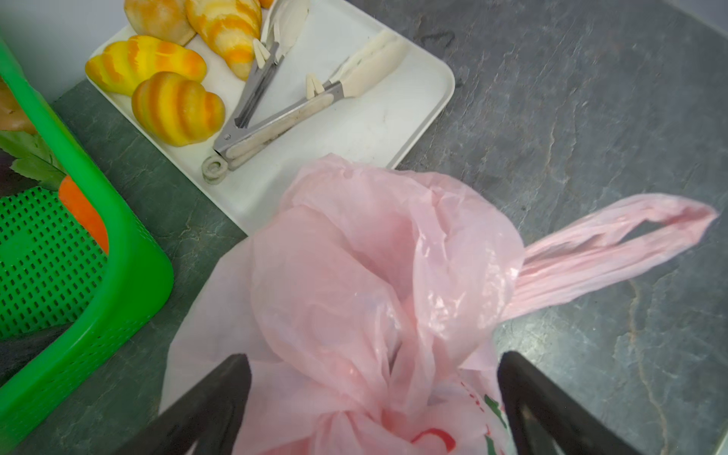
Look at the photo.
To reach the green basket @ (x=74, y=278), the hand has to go left.
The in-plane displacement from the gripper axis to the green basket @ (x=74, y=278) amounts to 28.2cm left and 6.8cm down.
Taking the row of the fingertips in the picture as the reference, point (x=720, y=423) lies below it.
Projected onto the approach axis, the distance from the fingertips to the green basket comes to 14.1cm.
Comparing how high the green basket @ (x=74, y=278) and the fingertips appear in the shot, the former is higher.
